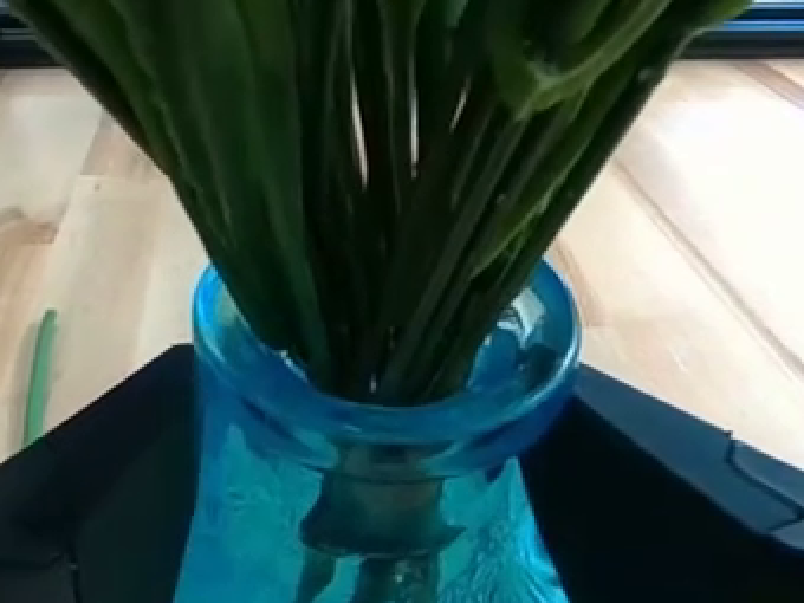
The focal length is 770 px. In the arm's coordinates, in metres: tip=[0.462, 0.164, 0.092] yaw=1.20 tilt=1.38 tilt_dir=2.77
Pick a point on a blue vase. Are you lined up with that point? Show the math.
Blue vase: pixel (367, 571)
Spot straight below the gripper: below the picture
Error right in the picture ~ -0.003 m
Error up in the picture ~ -0.024 m (measured parallel to the ground, though from here the point appears above the landing spot)
Picture right, in the arm's axes = (cos(yaw), sin(yaw)) = (cos(1.20), sin(1.20)) = (0.362, 0.932)
Picture up, in the arm's axes = (-sin(yaw), cos(yaw)) = (-0.932, 0.362)
Move = error right * picture right + error up * picture up = -0.003 * (0.362, 0.932) + (-0.024) * (-0.932, 0.362) = (0.021, -0.011) m
New position = tip + move = (0.462, 0.164) + (0.021, -0.011) = (0.483, 0.153) m
Length of the move = sqrt(0.021**2 + (-0.011)**2) = 0.024 m
Lined up (within 0.02 m)? 0.024 >= 0.02, so no
